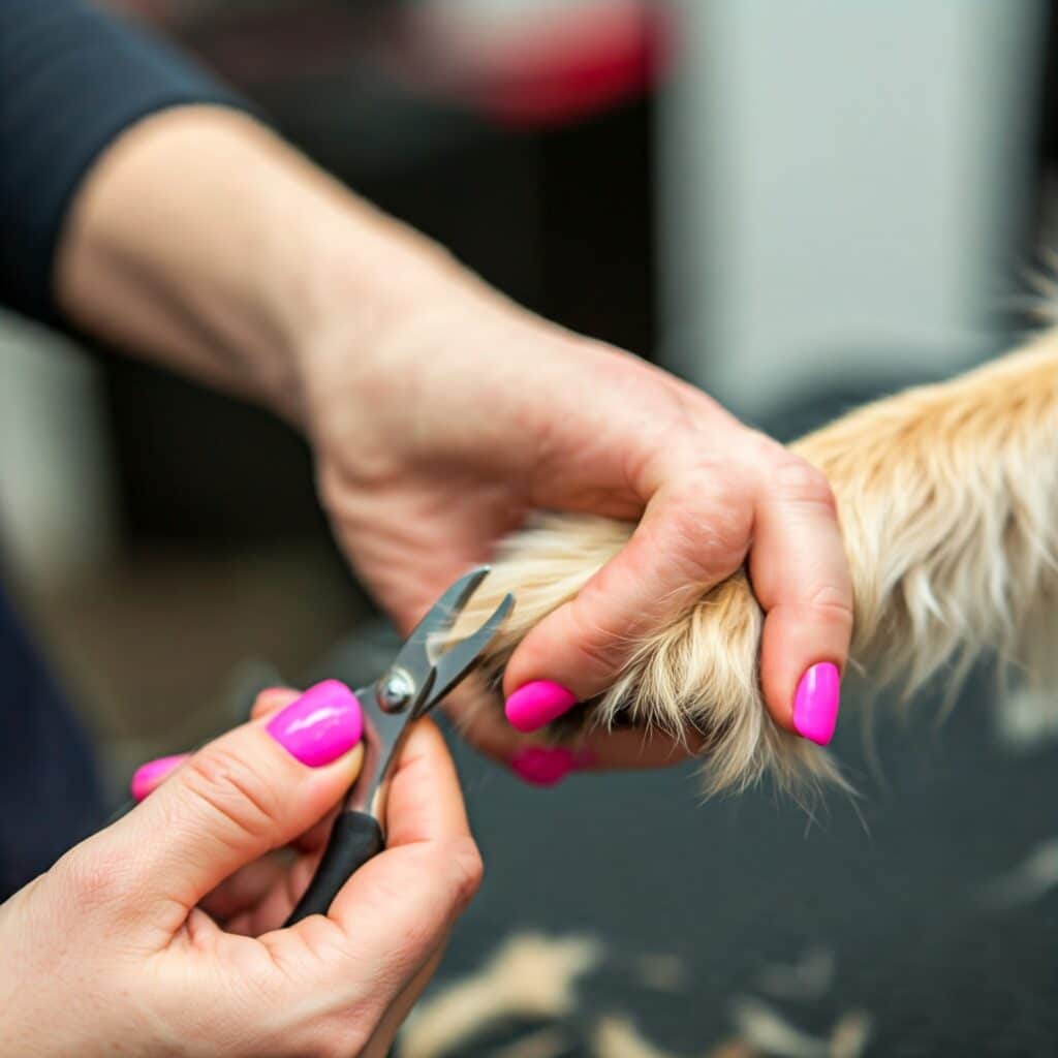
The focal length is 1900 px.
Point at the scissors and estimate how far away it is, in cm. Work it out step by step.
Position in the image: (393, 728)
Endpoints: (291, 925), (481, 566)
Size in the image = √((481 − 291)² + (925 − 566)²) = 406 px
Real size ≈ 8.0 cm
Depth = focal length × real size / size in the image = 1900 × 8.0 / 406 = 37.4 cm
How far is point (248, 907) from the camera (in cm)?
38.7
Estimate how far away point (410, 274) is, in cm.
45.7
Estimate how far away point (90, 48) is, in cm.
50.8
